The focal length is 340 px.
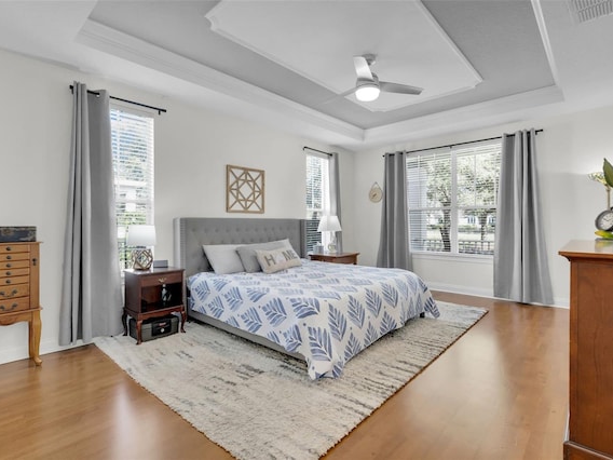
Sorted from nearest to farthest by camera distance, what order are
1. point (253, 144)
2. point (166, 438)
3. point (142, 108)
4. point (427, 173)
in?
point (166, 438), point (142, 108), point (253, 144), point (427, 173)

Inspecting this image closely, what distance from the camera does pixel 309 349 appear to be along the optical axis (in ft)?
8.20

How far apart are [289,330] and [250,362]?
49 cm

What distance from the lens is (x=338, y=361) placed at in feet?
8.33

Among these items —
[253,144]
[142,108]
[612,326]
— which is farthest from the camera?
[253,144]

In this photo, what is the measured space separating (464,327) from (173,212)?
3579mm

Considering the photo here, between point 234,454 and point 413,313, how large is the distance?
8.15 feet

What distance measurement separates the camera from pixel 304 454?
67.0 inches

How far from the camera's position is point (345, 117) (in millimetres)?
5320

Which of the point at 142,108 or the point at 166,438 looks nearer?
the point at 166,438

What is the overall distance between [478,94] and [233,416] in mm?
4567

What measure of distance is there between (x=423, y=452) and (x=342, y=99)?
4.07 meters

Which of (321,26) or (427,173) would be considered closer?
(321,26)

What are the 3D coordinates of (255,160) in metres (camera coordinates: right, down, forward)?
(-0.74, -1.02, 4.99)

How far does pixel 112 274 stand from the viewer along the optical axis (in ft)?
11.3

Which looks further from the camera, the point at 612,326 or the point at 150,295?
the point at 150,295

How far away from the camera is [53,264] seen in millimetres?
3236

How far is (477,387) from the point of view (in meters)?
2.37

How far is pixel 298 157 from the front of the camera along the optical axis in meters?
5.64

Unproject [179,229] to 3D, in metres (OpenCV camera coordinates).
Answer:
(-1.48, -0.01, 4.03)

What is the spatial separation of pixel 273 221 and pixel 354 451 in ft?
12.0

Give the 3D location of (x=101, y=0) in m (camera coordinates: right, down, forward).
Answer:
(-1.50, -1.69, 2.55)

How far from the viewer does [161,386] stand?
8.11 feet
